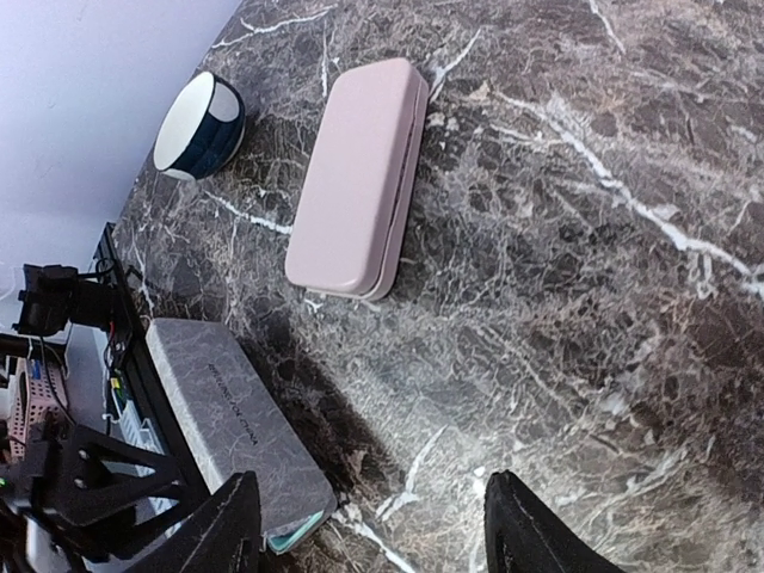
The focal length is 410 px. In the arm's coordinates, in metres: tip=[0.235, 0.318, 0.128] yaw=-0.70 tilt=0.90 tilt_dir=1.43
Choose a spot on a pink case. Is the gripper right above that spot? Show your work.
Pink case: at (343, 253)
Going straight down, the gripper lands at: (504, 444)
Gap right in the picture: about -0.080 m
Gap up in the picture: about 0.107 m
Picture right, in the arm's axes = (cos(yaw), sin(yaw)) = (cos(-0.70), sin(-0.70)) = (0.765, -0.644)
Picture up, in the arm's axes = (-sin(yaw), cos(yaw)) = (0.644, 0.765)
Move = gap right * picture right + gap up * picture up = -0.080 * (0.765, -0.644) + 0.107 * (0.644, 0.765) = (0.008, 0.133) m
Goal = tip + move = (0.235, 0.318) + (0.008, 0.133) = (0.243, 0.451) m
Length of the move = sqrt(0.008^2 + 0.133^2) = 0.133 m
Lined up (within 0.02 m)? 0.133 >= 0.02, so no
